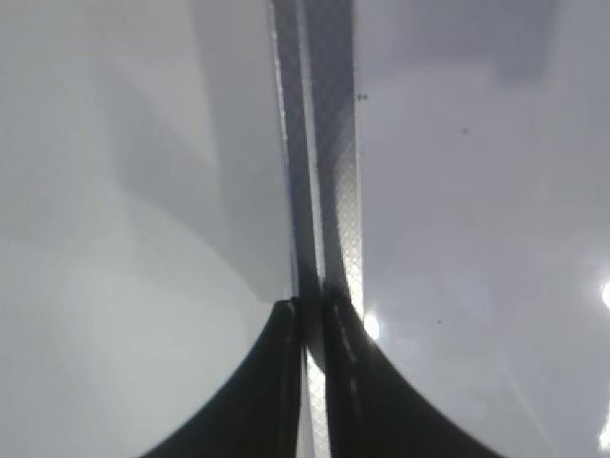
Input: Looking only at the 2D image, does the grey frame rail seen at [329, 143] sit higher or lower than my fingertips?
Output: Higher.
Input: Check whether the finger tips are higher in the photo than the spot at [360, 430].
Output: Yes.
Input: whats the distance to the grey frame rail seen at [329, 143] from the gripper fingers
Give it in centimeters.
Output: Roughly 5.3 cm.
